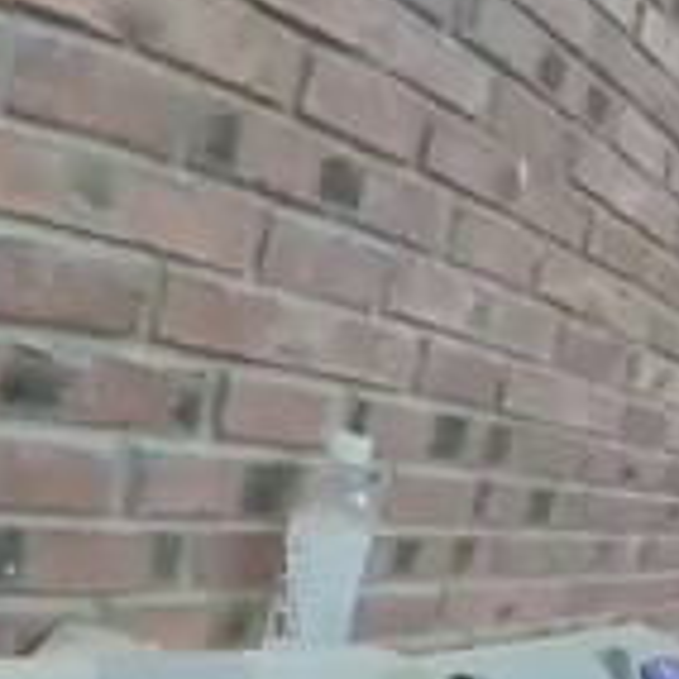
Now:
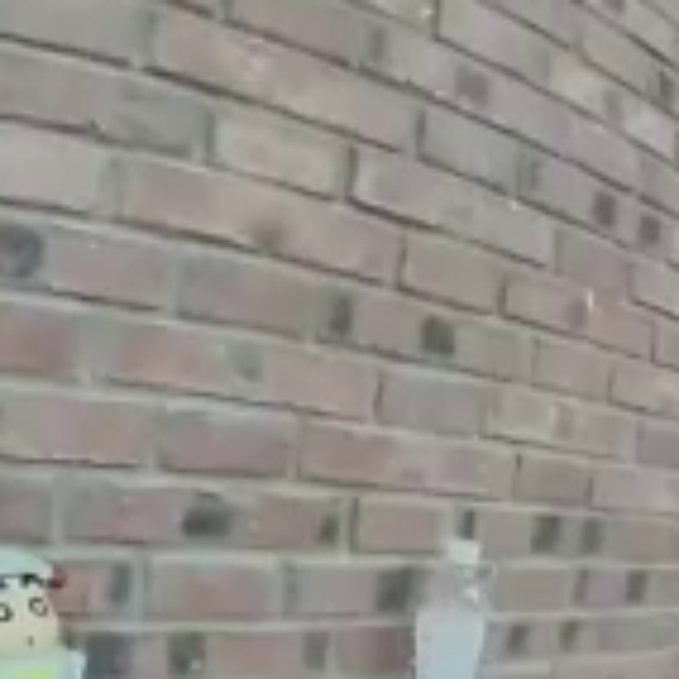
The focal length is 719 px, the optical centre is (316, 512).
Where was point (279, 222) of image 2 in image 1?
[151, 10]
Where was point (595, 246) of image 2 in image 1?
[535, 109]
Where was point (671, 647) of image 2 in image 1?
[568, 577]
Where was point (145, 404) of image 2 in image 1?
out of view
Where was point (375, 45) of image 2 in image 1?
out of view
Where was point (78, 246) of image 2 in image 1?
out of view
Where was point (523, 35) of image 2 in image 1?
out of view
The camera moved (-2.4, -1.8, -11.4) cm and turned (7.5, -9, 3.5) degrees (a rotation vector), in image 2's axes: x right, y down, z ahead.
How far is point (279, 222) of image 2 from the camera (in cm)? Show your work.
Match in image 1: (151, 10)
Lens distortion: too large to triangulate
Estimated depth ≈ 54.2 cm
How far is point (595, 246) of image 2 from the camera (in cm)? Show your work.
Match in image 1: (535, 109)
Lens distortion: too large to triangulate
Estimated depth ≈ 70.5 cm
